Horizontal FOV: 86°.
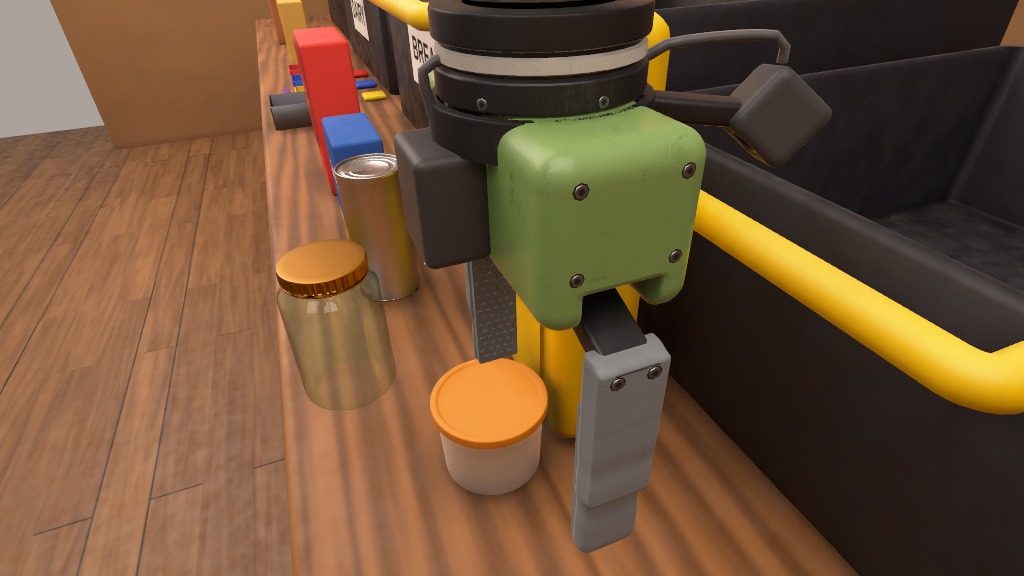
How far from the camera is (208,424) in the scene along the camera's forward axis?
5.500ft

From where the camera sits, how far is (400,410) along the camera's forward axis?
1.922ft

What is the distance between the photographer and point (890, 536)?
1.274 ft

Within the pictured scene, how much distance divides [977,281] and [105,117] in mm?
4673

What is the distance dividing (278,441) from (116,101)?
3319 millimetres

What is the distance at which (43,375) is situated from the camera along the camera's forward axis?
1.884 metres

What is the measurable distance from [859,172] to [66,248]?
3219 millimetres

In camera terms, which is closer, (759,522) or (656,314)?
(759,522)

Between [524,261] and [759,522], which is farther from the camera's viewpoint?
[759,522]

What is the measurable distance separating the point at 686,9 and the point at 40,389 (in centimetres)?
222.6

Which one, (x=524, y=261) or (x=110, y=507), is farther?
(x=110, y=507)

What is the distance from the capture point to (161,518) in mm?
1412

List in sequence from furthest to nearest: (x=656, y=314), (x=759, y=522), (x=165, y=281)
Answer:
1. (x=165, y=281)
2. (x=656, y=314)
3. (x=759, y=522)

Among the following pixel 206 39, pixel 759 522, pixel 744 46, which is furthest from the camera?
pixel 206 39

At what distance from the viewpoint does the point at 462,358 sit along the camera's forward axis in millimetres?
653

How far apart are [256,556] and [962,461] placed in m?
1.431

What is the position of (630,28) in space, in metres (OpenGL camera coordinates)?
(0.030, 0.066, -0.140)

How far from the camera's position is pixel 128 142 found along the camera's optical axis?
150.77 inches

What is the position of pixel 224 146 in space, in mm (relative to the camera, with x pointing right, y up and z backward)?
(-1994, 981, -3823)

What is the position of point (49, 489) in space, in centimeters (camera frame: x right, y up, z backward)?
(-125.5, -54.7, -149.6)

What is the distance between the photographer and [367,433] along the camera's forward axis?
0.560m

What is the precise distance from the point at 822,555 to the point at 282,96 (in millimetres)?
1537

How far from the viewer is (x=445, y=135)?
0.157 meters
